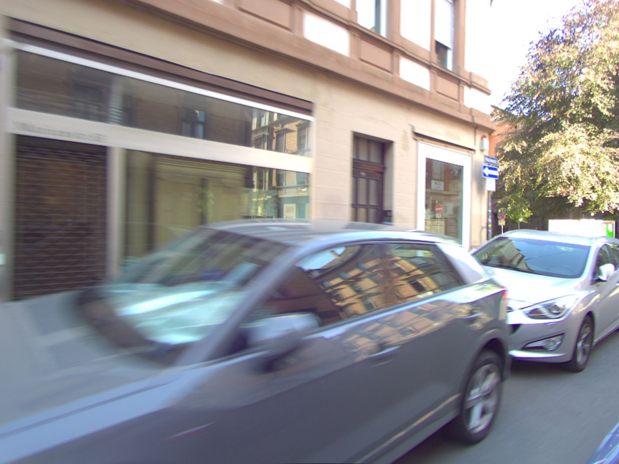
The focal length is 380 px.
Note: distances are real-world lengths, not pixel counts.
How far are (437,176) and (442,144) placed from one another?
1.49m

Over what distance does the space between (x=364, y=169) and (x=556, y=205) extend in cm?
2699

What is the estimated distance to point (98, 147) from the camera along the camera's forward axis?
4.54m

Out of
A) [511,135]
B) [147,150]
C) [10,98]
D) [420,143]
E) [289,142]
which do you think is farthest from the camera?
[511,135]

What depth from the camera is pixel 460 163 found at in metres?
9.44

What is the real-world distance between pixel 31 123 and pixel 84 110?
546 millimetres

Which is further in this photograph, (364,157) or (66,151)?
(364,157)

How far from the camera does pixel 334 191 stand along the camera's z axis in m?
6.80

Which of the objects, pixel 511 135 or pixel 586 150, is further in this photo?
pixel 511 135

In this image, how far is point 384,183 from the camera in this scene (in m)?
7.91

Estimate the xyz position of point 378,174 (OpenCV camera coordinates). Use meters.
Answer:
(1.42, -1.15, 7.85)

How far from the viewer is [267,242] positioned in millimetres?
1977

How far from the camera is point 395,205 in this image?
25.6 ft

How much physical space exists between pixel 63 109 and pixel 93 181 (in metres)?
1.06

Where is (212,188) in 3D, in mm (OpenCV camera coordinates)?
(-1417, -613, 5708)

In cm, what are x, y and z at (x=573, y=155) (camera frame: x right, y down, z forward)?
(1404, -392, 1978)

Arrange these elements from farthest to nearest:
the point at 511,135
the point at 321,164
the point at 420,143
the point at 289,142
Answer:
the point at 511,135 → the point at 420,143 → the point at 289,142 → the point at 321,164

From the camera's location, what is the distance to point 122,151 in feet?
15.5

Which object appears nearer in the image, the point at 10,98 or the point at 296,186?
the point at 10,98

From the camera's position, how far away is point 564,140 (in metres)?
21.3

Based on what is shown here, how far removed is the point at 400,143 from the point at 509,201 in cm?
2056

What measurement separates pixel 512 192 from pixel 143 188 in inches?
961

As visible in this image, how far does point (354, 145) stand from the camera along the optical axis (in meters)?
7.48
